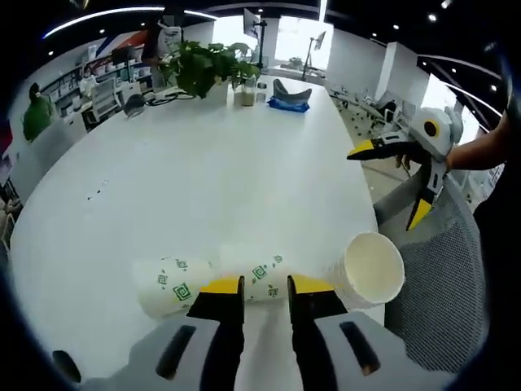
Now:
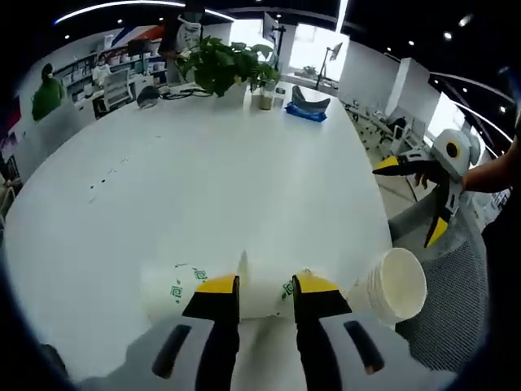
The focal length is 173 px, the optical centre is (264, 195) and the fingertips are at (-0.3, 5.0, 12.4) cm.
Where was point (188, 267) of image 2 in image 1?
[172, 259]
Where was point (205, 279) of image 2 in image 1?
[185, 268]
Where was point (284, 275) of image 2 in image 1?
[257, 262]
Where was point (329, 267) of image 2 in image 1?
[309, 255]
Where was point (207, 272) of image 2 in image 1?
[187, 261]
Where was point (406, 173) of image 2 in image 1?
[384, 156]
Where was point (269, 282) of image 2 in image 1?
[239, 267]
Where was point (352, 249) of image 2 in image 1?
[333, 236]
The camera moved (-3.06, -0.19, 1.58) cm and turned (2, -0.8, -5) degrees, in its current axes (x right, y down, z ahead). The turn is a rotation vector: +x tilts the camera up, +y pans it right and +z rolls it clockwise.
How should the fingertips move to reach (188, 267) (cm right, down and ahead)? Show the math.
Same point in image 1: (172, 259)
Lens distortion: too large to triangulate
Depth by eye ≈ 13.7 cm
Right of the camera ≈ -6.9 cm
Down from the camera ≈ 6.6 cm
Offset = (right, down, depth) - fingertips = (-6.9, 6.6, 13.7) - (-0.3, 5.0, 12.4) = (-6.6, 1.6, 1.3) cm
Between the fingers? no
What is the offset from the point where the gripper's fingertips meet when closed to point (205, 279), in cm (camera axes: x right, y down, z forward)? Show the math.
Same point in image 1: (185, 268)
Lens distortion: too large to triangulate
Depth by eye ≈ 13.1 cm
Right of the camera ≈ -5.1 cm
Down from the camera ≈ 7.3 cm
Offset = (right, down, depth) - fingertips = (-5.1, 7.3, 13.1) - (-0.3, 5.0, 12.4) = (-4.8, 2.3, 0.7) cm
Between the fingers? no
